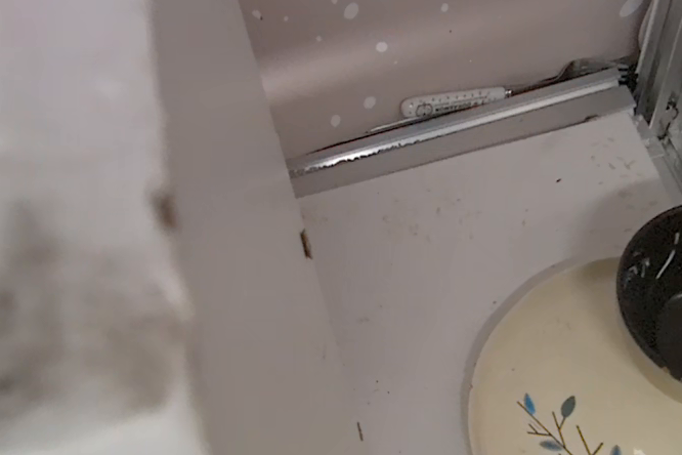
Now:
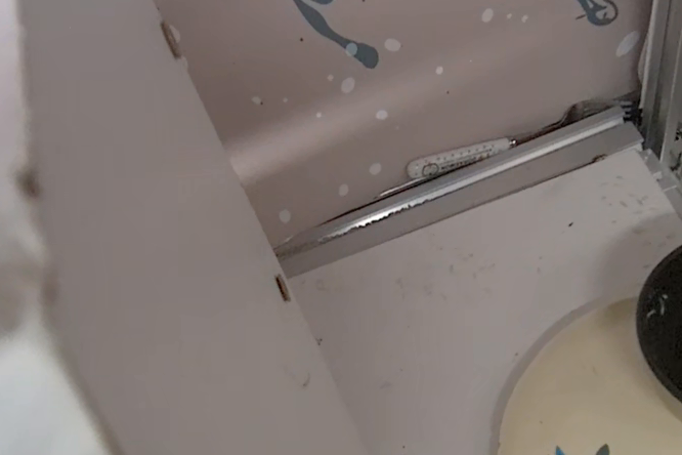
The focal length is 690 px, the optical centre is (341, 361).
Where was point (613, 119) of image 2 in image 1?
[609, 81]
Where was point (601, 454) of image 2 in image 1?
[567, 405]
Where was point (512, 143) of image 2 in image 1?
[507, 93]
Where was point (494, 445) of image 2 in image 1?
[465, 387]
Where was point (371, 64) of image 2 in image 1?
out of view
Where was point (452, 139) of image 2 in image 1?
[448, 82]
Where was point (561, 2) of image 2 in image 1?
out of view
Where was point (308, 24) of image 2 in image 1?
out of view
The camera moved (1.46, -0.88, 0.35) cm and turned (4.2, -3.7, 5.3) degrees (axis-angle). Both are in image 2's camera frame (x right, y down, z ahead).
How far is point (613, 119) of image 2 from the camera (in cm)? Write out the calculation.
Match in image 1: (609, 81)
Lens distortion: small, but non-square pixels can throw off triangulation
Estimated depth ~ 53.3 cm
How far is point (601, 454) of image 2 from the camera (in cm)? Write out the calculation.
Match in image 1: (567, 405)
Lens distortion: small
With the camera's turn undone = (567, 405) rotated by (-4.2, 3.7, -5.3) degrees = (625, 434)
Parallax in x = 625 - 601 = 24 px
Pixels from centre = 625 - 341 = 284 px
Depth = (focal length * move right - pixels from centre * move ahead) / parallax = (690 * 1.46 - 284 * 0.35) / 24 = (1007.4 - 99.4) / 24 = 908 / 24 = 37.8 cm
